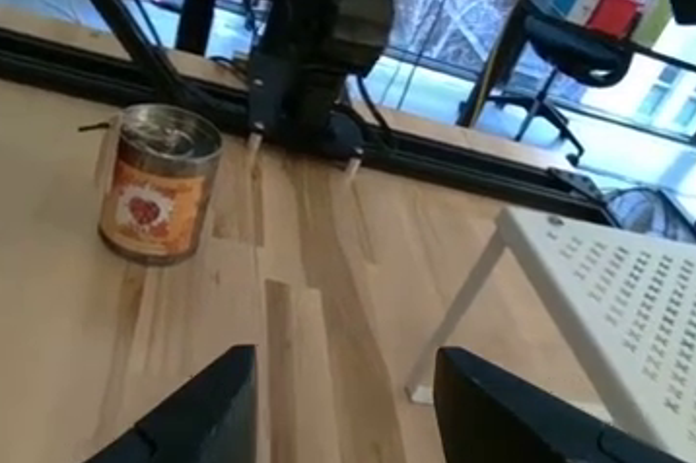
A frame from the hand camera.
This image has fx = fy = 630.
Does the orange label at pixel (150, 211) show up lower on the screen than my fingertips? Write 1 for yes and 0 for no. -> 0
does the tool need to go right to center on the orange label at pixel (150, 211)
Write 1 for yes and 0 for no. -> 0
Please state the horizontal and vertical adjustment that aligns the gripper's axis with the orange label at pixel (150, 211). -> left: 4.4 inches, down: 2.5 inches
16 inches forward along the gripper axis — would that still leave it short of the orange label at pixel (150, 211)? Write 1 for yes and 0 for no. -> 0
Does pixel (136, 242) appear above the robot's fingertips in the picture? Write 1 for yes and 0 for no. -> 1
